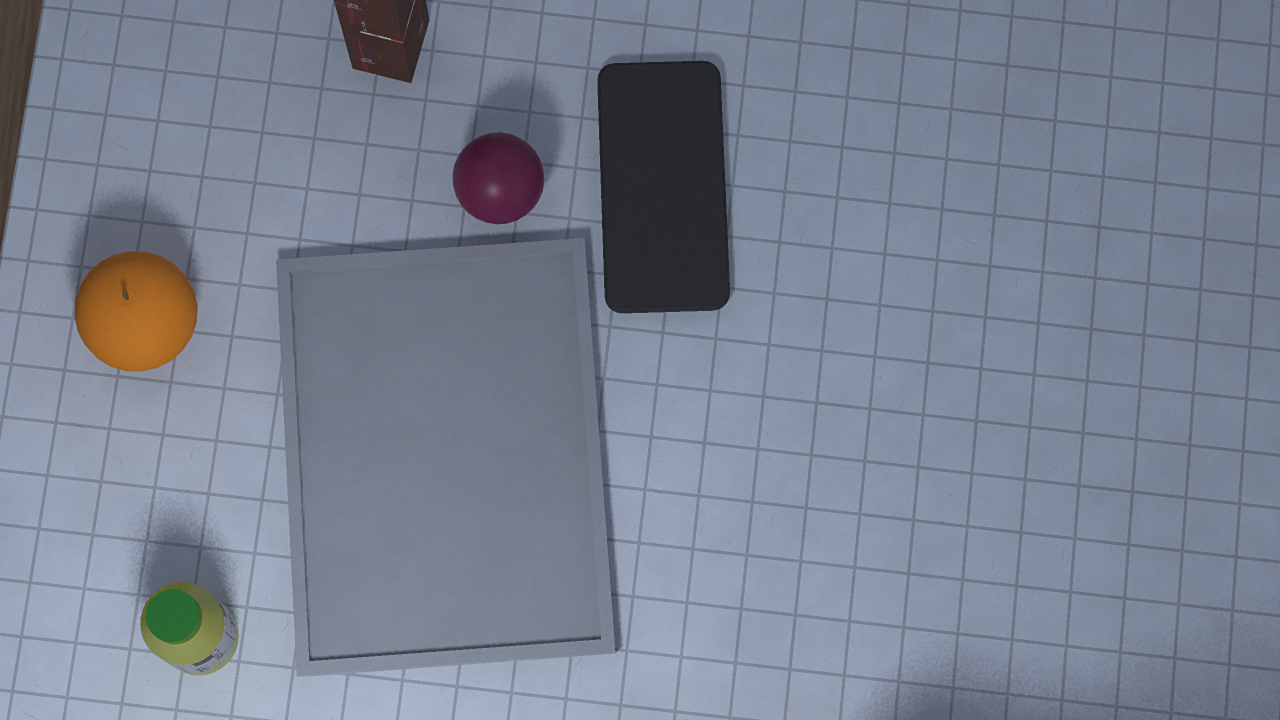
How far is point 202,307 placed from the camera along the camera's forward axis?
5.465 feet

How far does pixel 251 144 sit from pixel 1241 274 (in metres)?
0.626

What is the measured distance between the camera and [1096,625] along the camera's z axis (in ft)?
5.358

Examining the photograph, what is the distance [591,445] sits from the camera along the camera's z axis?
1640 millimetres

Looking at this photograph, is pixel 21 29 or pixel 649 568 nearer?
pixel 649 568

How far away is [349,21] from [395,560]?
0.326 metres

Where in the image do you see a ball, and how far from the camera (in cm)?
(498, 178), 162.8 cm

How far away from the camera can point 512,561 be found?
5.356 ft

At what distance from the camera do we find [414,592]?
5.339 ft

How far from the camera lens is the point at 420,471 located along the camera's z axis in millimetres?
1643

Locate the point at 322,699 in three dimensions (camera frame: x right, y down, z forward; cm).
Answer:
(-19.1, 20.4, 161.6)

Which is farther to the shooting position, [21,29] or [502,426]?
[21,29]

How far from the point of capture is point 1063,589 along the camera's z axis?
5.372ft

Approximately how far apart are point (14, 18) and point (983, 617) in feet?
4.657

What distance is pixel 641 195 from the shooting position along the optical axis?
1.677m

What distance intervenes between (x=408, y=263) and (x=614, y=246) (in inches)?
5.04

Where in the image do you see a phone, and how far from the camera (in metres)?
(663, 187), 1.678 metres

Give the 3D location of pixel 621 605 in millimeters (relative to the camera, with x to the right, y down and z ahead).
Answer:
(-11, 149, 1631)
